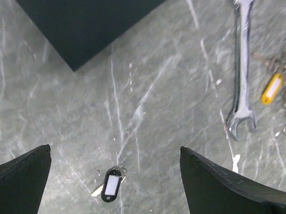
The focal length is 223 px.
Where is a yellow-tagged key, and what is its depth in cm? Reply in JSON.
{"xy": [272, 88], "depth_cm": 32.6}
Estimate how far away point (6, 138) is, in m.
0.260
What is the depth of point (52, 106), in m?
0.265
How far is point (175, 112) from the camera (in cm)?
30.2
